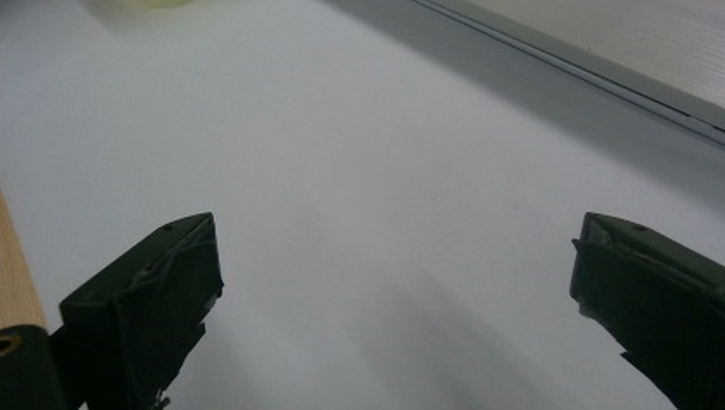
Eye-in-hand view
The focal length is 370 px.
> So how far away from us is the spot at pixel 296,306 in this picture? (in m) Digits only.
0.147
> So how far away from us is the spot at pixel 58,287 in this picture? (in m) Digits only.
0.160
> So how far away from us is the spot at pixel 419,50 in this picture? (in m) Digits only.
0.229
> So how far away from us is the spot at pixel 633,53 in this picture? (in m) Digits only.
0.189
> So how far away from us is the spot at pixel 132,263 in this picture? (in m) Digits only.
0.068
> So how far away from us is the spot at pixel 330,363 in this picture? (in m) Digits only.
0.134
